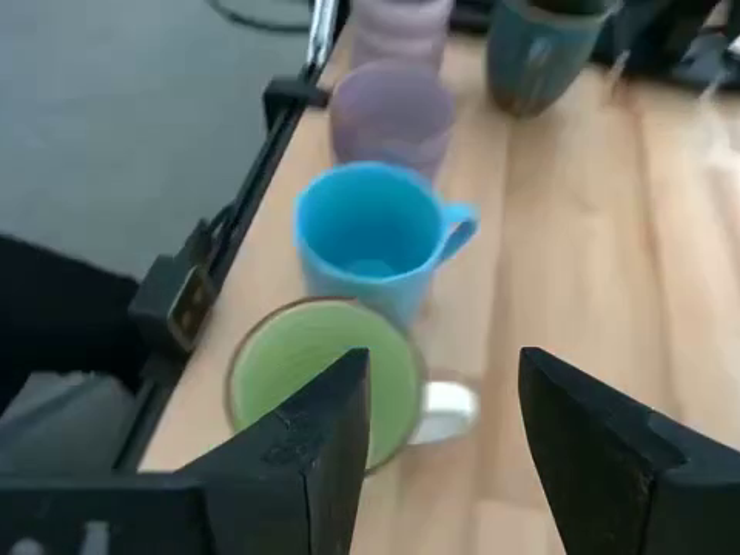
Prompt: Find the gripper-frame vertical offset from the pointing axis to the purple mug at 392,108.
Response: 0.045 m up

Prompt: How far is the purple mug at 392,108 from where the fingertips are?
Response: about 0.300 m

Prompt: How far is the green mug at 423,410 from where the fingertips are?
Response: about 0.118 m

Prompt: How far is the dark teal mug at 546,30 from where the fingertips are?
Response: about 0.380 m

